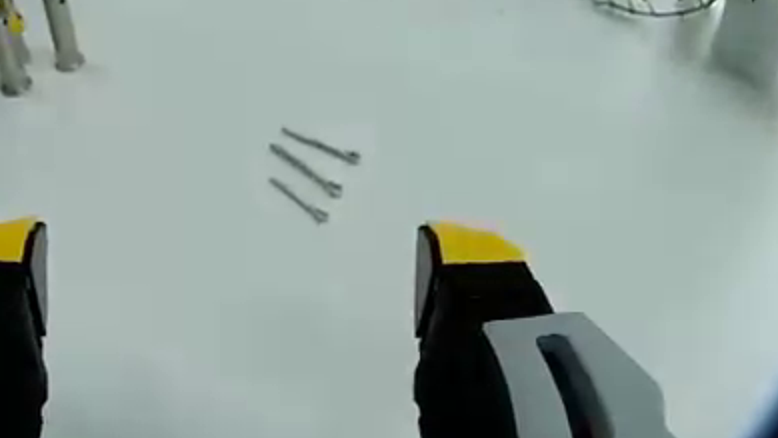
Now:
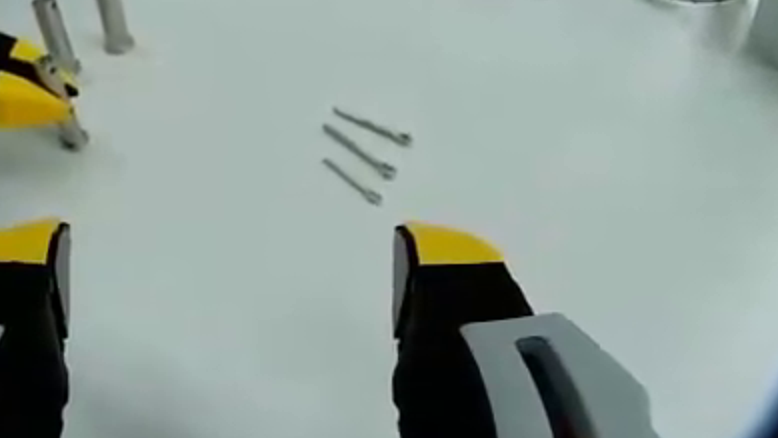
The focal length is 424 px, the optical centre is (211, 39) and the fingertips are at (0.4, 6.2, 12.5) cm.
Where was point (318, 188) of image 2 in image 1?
[266, 206]
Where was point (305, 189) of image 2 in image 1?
[251, 207]
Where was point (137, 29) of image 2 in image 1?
[86, 47]
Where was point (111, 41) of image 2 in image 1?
[61, 58]
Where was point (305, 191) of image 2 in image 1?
[251, 209]
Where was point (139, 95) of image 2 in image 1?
[89, 112]
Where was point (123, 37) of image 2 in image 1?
[73, 54]
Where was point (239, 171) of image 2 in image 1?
[186, 189]
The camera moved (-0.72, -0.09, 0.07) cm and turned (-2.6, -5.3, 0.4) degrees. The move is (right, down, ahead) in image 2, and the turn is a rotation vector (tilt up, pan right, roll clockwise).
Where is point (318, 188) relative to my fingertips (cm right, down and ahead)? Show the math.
In image 1: (266, 206)
Lens distortion: too large to triangulate
Estimated depth ≈ 20.4 cm
Right of the camera ≈ 5.5 cm
Down from the camera ≈ 7.6 cm
From the fingertips = (right, down, depth) - fingertips = (5.5, 7.6, 20.4) - (0.4, 6.2, 12.5) = (5.1, 1.4, 7.9) cm
If I closed now, would that point be between the fingertips? no
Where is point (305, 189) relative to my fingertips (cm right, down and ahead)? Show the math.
In image 1: (251, 207)
Lens distortion: too large to triangulate
Estimated depth ≈ 20.5 cm
Right of the camera ≈ 4.8 cm
Down from the camera ≈ 7.7 cm
From the fingertips = (right, down, depth) - fingertips = (4.8, 7.7, 20.5) - (0.4, 6.2, 12.5) = (4.4, 1.5, 8.0) cm
If I closed now, would that point be between the fingertips? no
